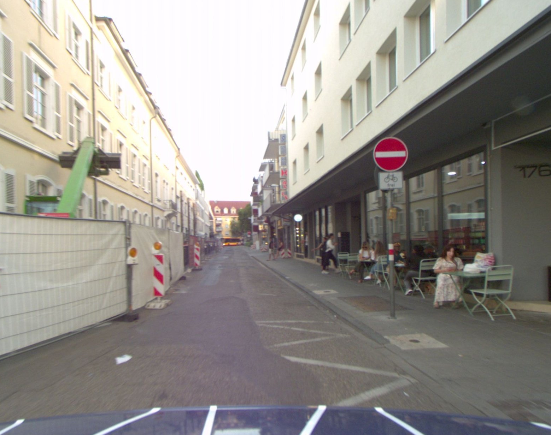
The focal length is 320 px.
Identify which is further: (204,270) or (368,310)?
(204,270)

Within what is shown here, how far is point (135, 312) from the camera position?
6.05 metres

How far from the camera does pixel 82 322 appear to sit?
4.54m

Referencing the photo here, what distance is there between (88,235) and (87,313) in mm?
1296

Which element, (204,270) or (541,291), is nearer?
(541,291)

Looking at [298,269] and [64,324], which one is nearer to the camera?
[64,324]

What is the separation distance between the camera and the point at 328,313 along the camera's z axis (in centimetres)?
734

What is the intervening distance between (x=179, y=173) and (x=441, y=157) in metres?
39.2

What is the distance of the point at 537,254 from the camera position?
657 cm

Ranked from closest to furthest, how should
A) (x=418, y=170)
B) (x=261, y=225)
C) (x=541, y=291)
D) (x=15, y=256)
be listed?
1. (x=15, y=256)
2. (x=541, y=291)
3. (x=418, y=170)
4. (x=261, y=225)

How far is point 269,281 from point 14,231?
33.8ft

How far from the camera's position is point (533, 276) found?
6.54 metres

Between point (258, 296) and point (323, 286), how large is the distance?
2625 millimetres

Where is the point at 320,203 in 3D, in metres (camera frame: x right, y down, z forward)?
(2.12, -0.71, 18.27)

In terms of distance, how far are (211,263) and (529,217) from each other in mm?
18319

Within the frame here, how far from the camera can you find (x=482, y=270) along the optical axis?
661cm

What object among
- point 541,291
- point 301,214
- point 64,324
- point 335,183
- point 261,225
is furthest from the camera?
point 261,225

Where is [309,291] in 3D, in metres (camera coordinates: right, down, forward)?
(0.92, 2.33, 10.29)

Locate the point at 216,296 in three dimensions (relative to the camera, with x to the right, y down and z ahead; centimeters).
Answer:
(-189, 240, 945)

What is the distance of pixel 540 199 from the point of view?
21.8 ft

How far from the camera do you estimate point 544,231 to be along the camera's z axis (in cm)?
662

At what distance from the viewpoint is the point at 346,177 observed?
10901mm

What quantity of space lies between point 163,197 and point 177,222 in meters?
8.18
